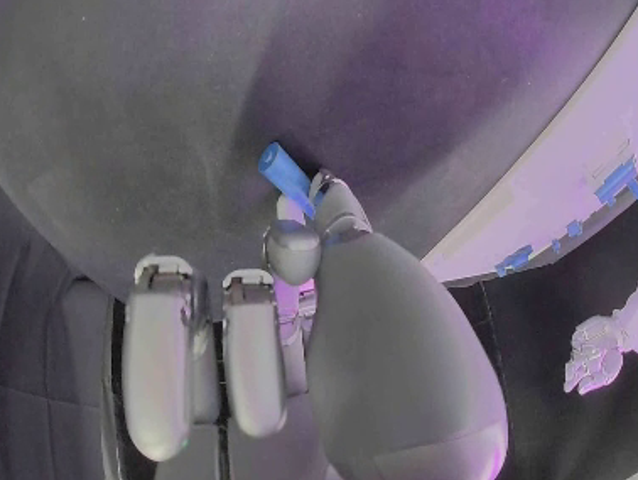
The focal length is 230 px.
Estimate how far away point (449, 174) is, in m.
0.154
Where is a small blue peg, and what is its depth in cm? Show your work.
Position in the image: (282, 168)
Edge pixels: (263, 152), (308, 197)
Size in the image = √((308 − 263)² + (197 − 152)²) = 64 px
True size ≈ 3.0 cm
Depth = focal length × true size / size in the image = 230 × 3.0 / 64 = 10.8 cm
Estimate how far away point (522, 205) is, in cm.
20.4
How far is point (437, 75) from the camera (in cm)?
9.0
